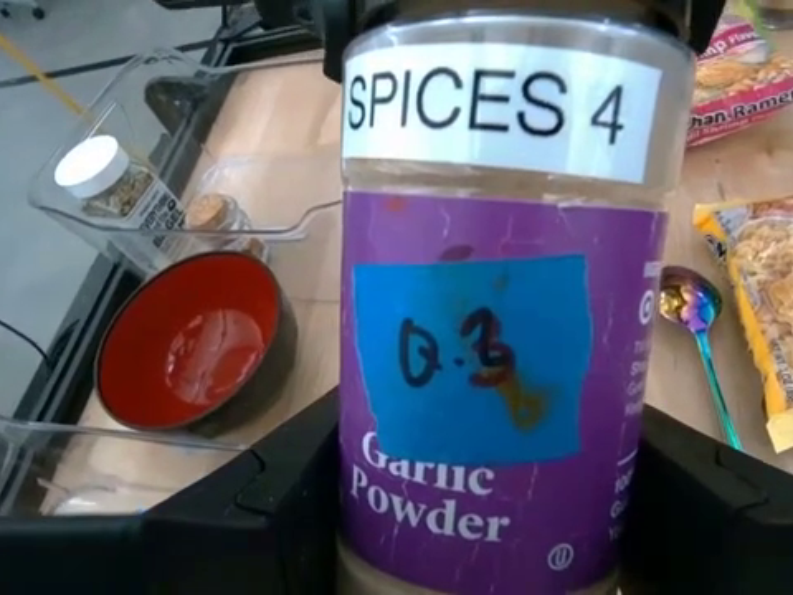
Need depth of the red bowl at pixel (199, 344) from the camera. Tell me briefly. 32.8 centimeters from the camera.
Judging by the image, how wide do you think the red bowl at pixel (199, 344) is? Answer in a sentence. It measures about 11.1 centimeters.
